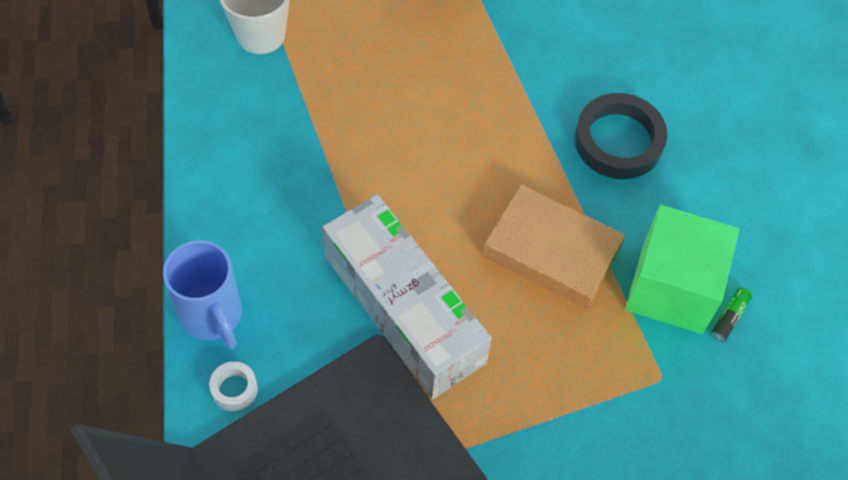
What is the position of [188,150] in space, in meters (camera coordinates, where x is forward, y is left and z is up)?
(1.371, 0.274, 0.104)

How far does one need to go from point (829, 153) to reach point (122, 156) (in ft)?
4.882

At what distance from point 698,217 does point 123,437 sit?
0.625 m

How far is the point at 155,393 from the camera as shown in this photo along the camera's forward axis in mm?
2165

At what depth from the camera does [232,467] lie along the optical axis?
1.183 metres

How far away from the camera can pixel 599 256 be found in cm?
128.5

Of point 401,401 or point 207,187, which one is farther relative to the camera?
point 207,187

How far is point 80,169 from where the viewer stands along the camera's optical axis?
238.4 cm

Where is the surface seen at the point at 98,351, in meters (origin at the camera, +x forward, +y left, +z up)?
(2.200, 0.608, -0.208)

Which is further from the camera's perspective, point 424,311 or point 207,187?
point 207,187

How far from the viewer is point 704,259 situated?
122.4 cm

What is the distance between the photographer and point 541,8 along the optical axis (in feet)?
4.871

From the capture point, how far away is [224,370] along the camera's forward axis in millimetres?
1224

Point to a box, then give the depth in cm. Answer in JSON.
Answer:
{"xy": [406, 296], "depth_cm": 121.1}

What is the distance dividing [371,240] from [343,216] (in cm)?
4.2

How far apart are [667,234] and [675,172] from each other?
0.162 metres

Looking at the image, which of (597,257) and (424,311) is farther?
(597,257)

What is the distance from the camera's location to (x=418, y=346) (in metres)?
1.185
